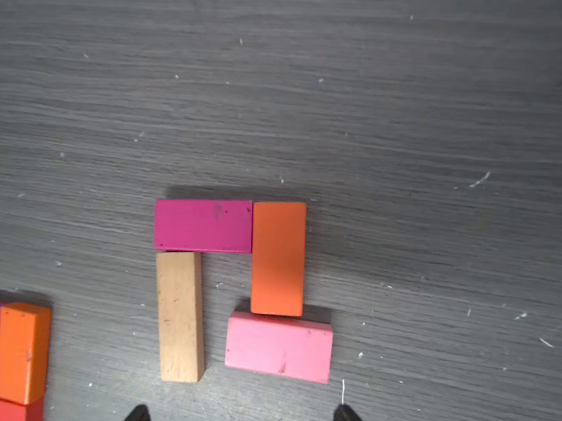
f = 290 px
- Give your best guess for how wide the tan block @ (181, 317) is.
- I'd put it at 27 mm.
- What would the tan block @ (181, 317) measure tip to tip?
- Somewhere around 74 mm.
- What's the biggest dimension of the light pink block @ (279, 349)?
- Around 60 mm long.
- What gripper opening do I need for the magenta block @ (204, 224)?
- About 28 mm across.
- Tell me how wide the orange block @ (277, 256) is.
- Close to 29 mm.
